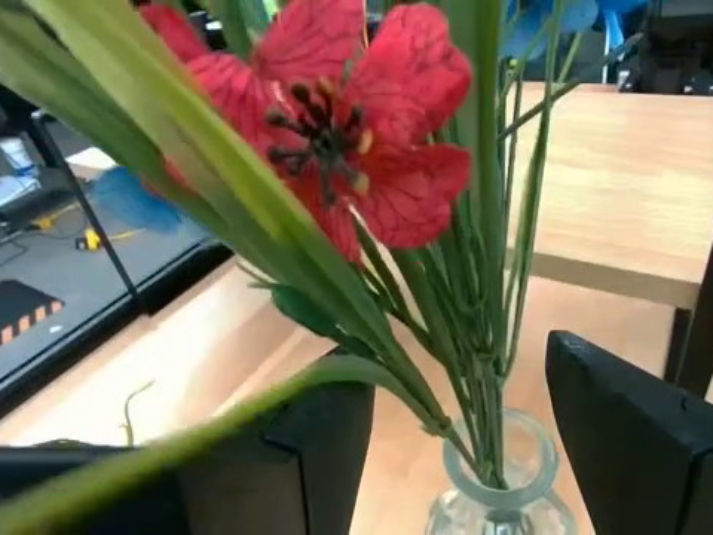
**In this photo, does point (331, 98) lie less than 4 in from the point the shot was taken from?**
Yes.

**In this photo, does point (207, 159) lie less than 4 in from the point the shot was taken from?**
Yes.

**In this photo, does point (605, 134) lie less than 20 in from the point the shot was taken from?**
Yes.

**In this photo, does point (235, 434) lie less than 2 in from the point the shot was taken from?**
No.

